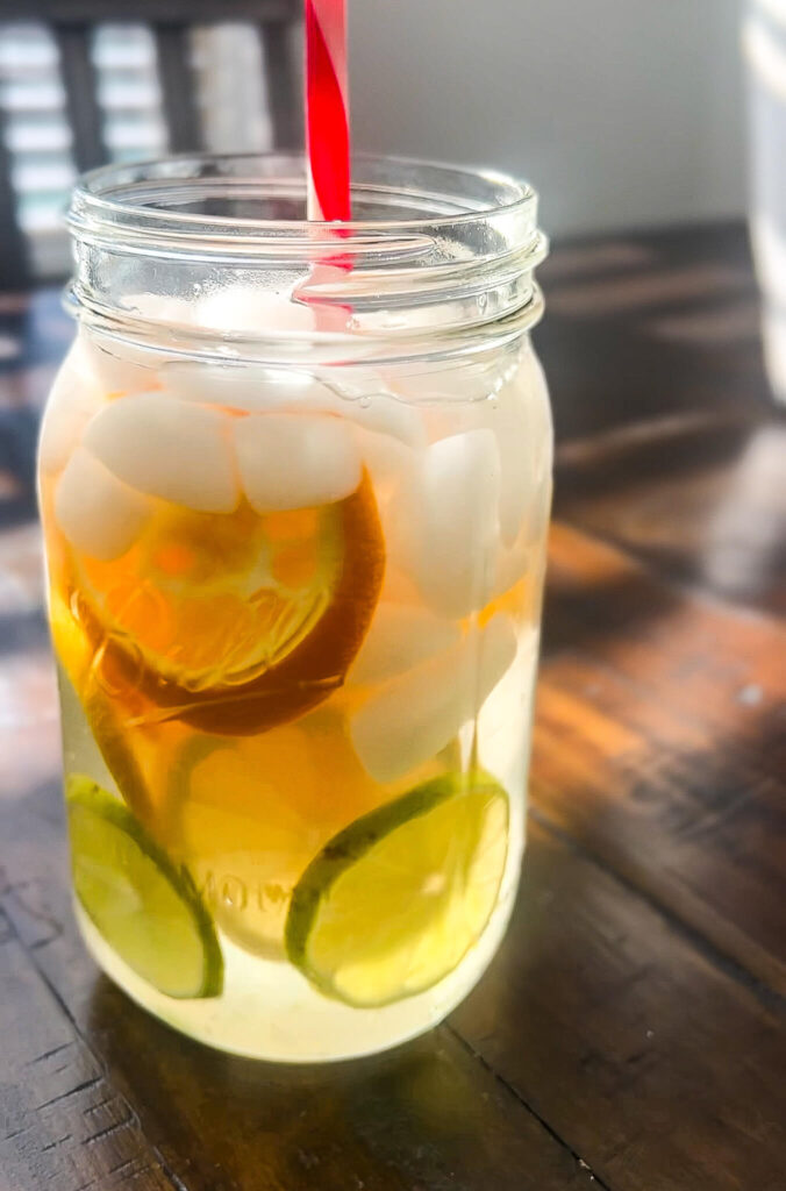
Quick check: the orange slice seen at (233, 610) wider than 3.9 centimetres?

yes

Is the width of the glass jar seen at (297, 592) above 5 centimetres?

yes

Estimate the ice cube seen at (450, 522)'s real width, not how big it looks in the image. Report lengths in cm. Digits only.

2

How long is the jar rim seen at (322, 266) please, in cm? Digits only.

9

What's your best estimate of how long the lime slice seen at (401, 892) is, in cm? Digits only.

5

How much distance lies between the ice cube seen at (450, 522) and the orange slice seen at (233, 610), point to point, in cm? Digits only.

4

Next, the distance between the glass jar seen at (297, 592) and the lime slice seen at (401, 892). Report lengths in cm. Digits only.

7

